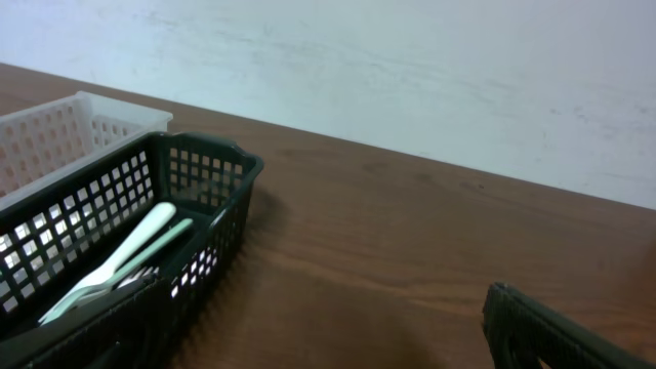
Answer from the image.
For my depth test, please say which of the point at x=49, y=202 and the point at x=279, y=200 is the farther object. Answer in a sentence.
Between the point at x=49, y=202 and the point at x=279, y=200, the more distant from the lens is the point at x=279, y=200.

Which one is more in the foreground, the point at x=275, y=113 or the point at x=534, y=296? Answer in a sentence.
When the point at x=275, y=113 and the point at x=534, y=296 are compared by distance to the camera, the closer is the point at x=534, y=296.

Depth ordering question: the point at x=258, y=86 in front of the point at x=41, y=109 relative to the camera?
No.

Tell me how far into the scene the point at x=188, y=181 sits, measured from the camera. In centimeters, please. Answer in a sentence.
The camera sees the point at x=188, y=181 at a depth of 35.8 cm.

